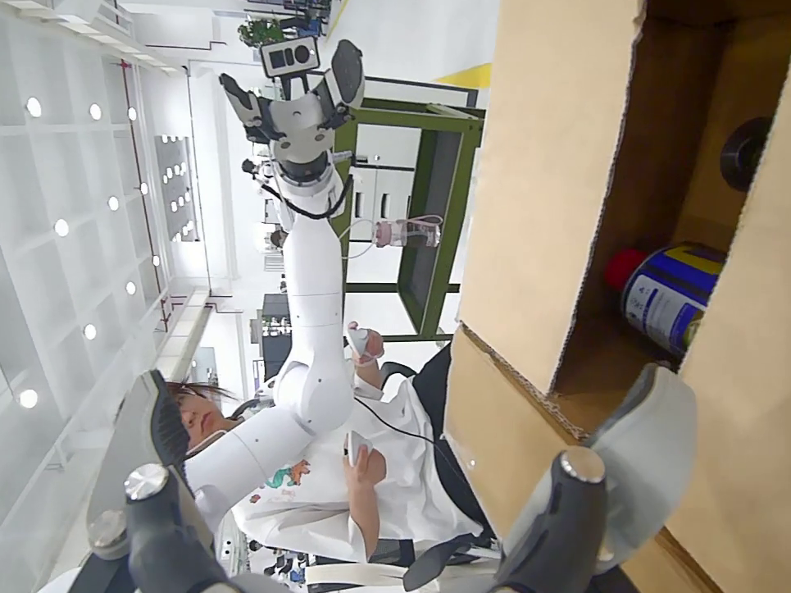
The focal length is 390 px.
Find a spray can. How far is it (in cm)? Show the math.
Position in the image: (666, 286)
Edge pixels: (639, 329), (673, 245)
Size in the image = sqrt((673 - 639)^2 + (329 - 245)^2) = 91 px
True size ≈ 5.7 cm
Depth = focal length * true size / size in the image = 390 * 5.7 / 91 = 24.4 cm
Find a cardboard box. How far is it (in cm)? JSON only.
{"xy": [630, 57], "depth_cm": 14.3}
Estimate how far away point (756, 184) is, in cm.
10.9
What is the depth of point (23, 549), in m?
4.263
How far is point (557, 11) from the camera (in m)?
0.178
